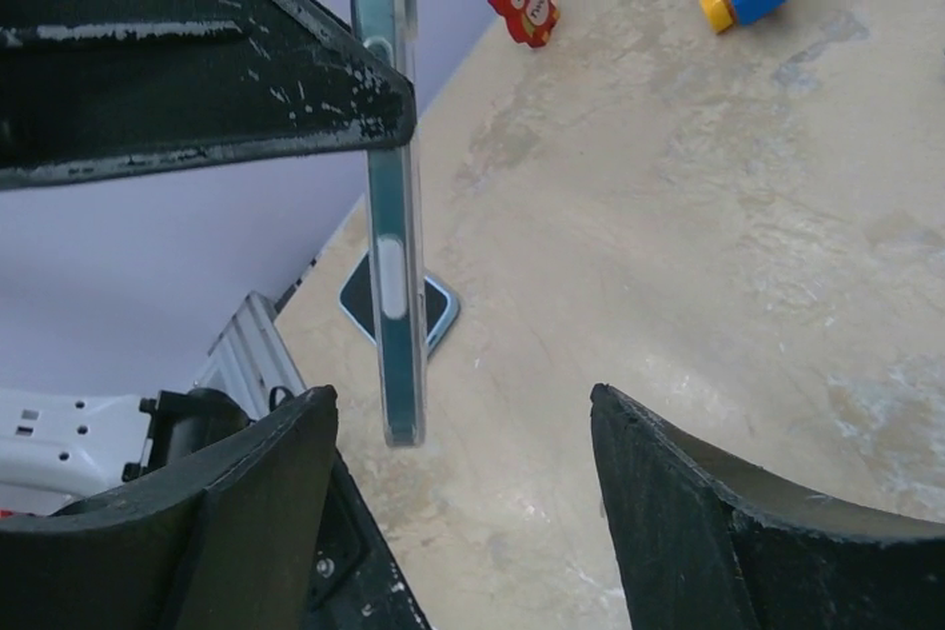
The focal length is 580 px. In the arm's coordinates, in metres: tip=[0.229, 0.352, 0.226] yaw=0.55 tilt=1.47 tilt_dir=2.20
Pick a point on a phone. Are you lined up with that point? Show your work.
Phone: at (443, 307)
Spot straight below the gripper: (725, 576)
Offset right in the picture ≈ -0.158 m
Offset up in the picture ≈ 0.222 m
Picture right, in the arm's axes = (cos(yaw), sin(yaw)) = (cos(0.55), sin(0.55)) = (0.853, 0.523)
Picture up, in the arm's axes = (-sin(yaw), cos(yaw)) = (-0.523, 0.853)
Move = offset right × picture right + offset up × picture up = -0.158 × (0.853, 0.523) + 0.222 × (-0.523, 0.853) = (-0.251, 0.107) m
Target = tip + move = (0.229, 0.352) + (-0.251, 0.107) = (-0.022, 0.459) m
Length of the move = √((-0.251)² + 0.107²) = 0.273 m
Lined up (within 0.02 m)? 0.273 ≥ 0.02, so no
